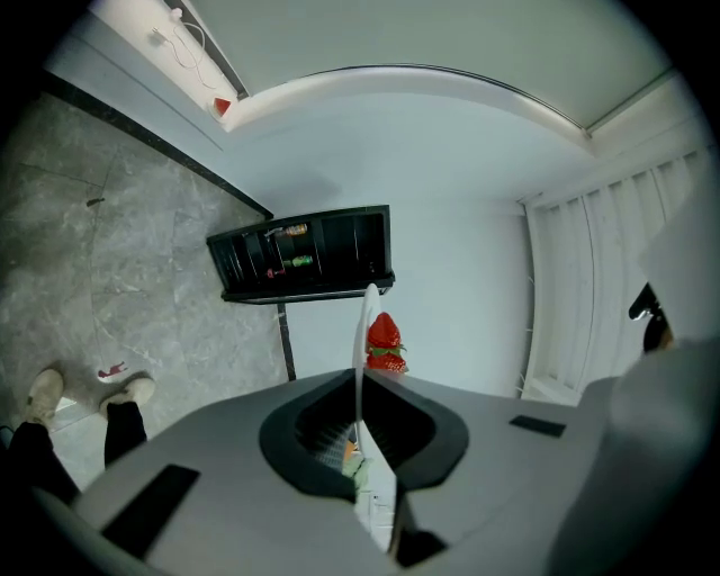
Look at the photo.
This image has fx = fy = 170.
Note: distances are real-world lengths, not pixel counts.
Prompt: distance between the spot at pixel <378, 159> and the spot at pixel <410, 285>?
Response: Approximately 102 centimetres

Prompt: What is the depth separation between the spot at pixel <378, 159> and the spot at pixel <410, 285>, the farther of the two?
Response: Approximately 62 centimetres

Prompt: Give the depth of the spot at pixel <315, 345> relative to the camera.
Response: Approximately 153 centimetres

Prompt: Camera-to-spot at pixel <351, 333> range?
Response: Approximately 150 centimetres

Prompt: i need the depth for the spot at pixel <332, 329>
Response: Approximately 151 centimetres

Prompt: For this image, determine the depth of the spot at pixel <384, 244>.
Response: Approximately 81 centimetres

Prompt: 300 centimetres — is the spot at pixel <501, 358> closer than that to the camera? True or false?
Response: True

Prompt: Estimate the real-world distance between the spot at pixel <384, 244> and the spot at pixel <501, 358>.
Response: Approximately 180 centimetres

